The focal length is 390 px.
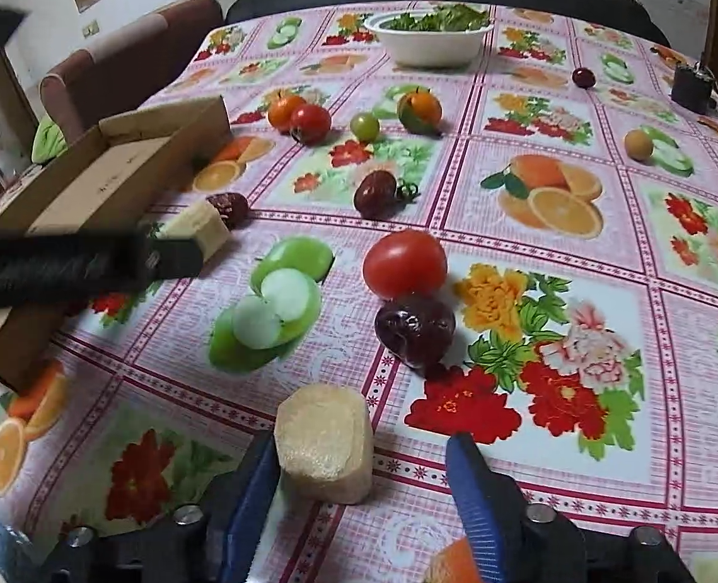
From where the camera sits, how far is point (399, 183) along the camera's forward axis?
0.774 ft

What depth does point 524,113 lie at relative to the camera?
294 millimetres

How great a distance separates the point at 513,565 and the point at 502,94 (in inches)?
14.84

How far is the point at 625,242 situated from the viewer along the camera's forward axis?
0.595 ft

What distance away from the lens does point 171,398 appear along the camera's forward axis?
0.494ft

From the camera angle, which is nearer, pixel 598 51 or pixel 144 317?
pixel 144 317

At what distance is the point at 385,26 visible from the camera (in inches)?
15.76

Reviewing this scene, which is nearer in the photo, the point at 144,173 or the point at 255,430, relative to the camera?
the point at 255,430

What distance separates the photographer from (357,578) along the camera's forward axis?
0.09 meters

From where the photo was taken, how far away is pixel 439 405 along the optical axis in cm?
13.4

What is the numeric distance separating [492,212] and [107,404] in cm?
22.5

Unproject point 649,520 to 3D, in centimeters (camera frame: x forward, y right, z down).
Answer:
(8.8, 10.1, 7.5)

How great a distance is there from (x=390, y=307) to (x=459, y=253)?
0.209ft

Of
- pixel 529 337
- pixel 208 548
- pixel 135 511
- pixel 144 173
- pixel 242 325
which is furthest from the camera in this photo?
pixel 144 173

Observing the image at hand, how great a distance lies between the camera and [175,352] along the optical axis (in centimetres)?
16.8

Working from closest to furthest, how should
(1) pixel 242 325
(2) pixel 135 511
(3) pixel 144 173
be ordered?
(2) pixel 135 511 < (1) pixel 242 325 < (3) pixel 144 173

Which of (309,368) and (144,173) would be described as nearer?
(309,368)

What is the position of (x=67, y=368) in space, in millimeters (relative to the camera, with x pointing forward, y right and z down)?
(170, -164, 37)

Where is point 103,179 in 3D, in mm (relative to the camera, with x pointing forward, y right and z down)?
(318, -255, -120)

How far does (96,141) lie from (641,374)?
21.05 inches

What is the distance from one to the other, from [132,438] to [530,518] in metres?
0.15

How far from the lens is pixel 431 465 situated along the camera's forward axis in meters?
0.12

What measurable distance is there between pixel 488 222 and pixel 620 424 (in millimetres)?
124
